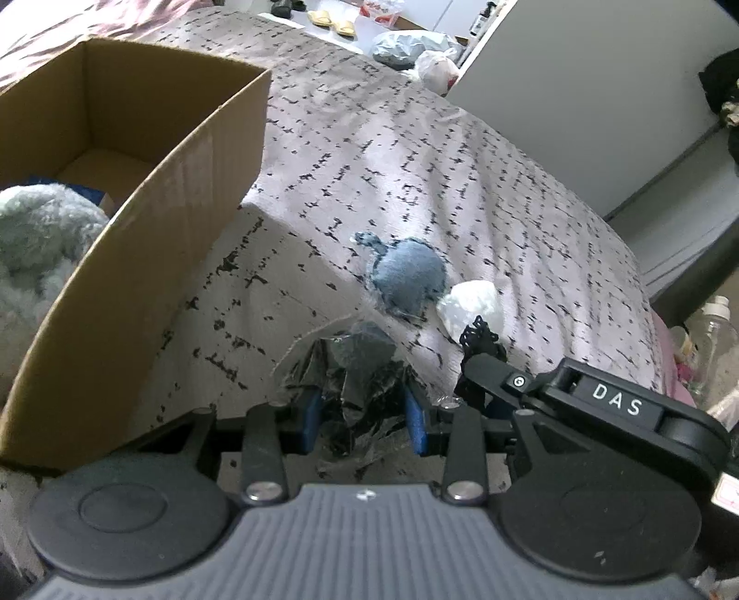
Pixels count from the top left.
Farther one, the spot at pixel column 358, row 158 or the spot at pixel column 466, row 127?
spot at pixel column 466, row 127

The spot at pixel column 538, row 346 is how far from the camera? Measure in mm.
267

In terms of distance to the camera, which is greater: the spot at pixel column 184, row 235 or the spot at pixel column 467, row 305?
spot at pixel column 467, row 305

